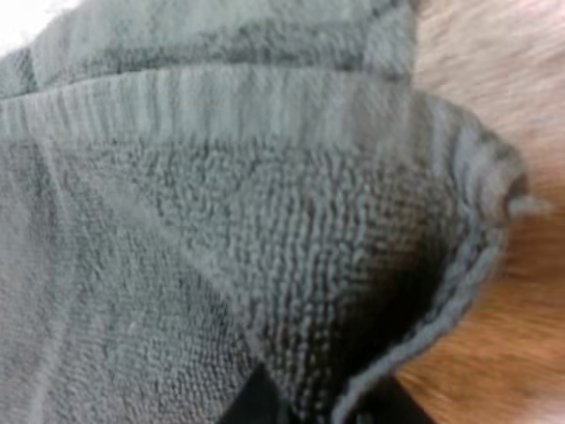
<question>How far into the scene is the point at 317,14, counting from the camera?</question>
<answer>About 15.2 centimeters</answer>
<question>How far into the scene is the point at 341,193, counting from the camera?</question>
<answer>About 14.1 centimeters</answer>
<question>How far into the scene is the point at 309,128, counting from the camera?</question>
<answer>About 14.7 centimeters</answer>
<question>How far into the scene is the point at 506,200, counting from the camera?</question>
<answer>About 14.1 centimeters</answer>
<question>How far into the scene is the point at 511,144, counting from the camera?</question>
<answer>About 14.2 centimeters</answer>
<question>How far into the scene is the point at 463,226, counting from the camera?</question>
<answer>About 14.2 centimeters</answer>
